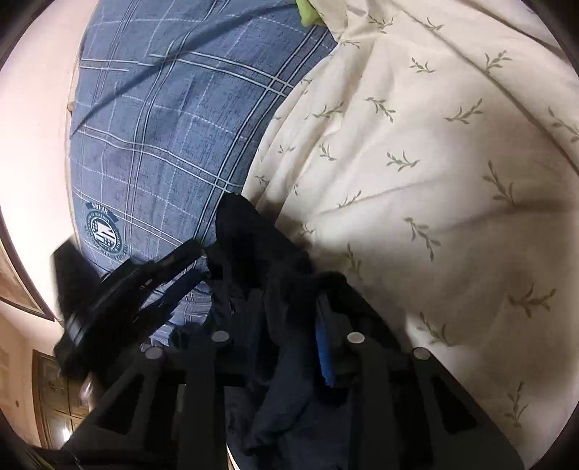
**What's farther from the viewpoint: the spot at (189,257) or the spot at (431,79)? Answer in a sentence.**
The spot at (189,257) sits farther back.

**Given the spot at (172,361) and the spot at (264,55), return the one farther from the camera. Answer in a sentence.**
The farther one is the spot at (264,55).

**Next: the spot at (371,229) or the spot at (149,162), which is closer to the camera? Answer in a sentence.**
The spot at (371,229) is nearer the lens.

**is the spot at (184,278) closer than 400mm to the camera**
Yes

